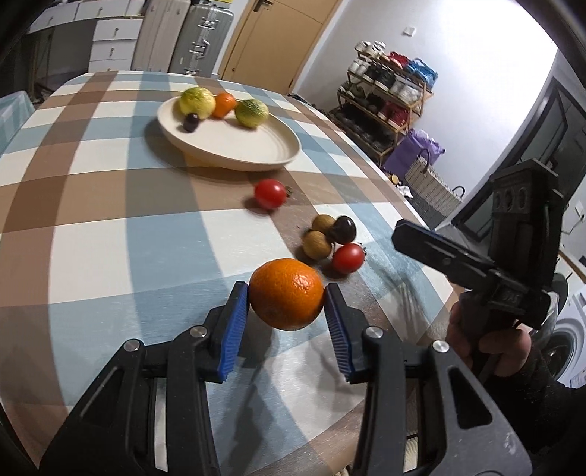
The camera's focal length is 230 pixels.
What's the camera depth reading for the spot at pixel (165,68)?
111.2 centimeters

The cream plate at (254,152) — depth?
28.2 centimeters

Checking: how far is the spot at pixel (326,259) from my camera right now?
21.7 centimeters

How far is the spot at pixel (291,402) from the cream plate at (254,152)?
27.6 centimeters

